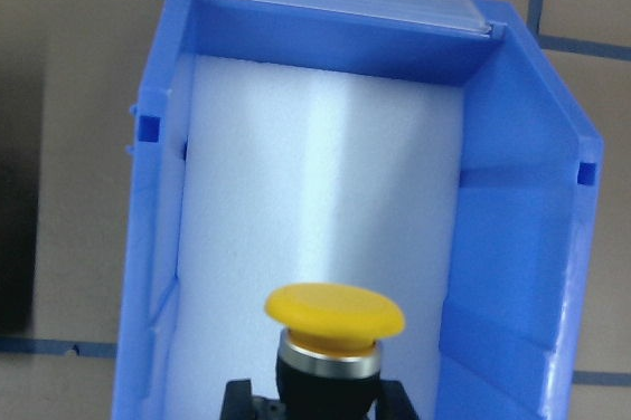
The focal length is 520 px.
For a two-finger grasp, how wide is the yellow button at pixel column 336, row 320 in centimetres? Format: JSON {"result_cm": 4.0}
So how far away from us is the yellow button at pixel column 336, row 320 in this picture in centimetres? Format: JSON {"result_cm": 14.7}
